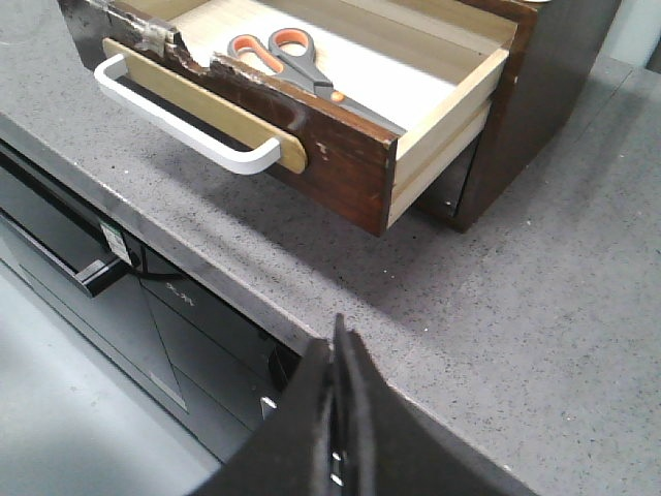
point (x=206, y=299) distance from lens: 56.0 centimetres.
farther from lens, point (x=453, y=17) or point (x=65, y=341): Point (x=65, y=341).
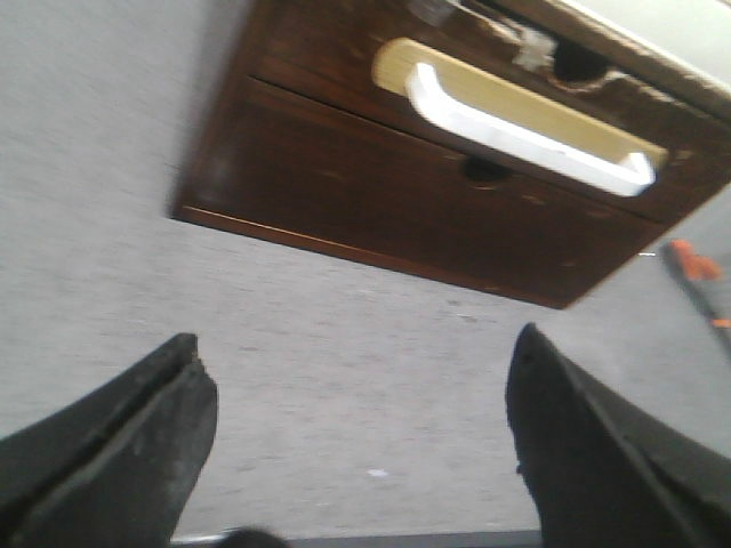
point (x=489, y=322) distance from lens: 43.7 centimetres.
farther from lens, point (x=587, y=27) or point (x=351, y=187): Point (x=351, y=187).
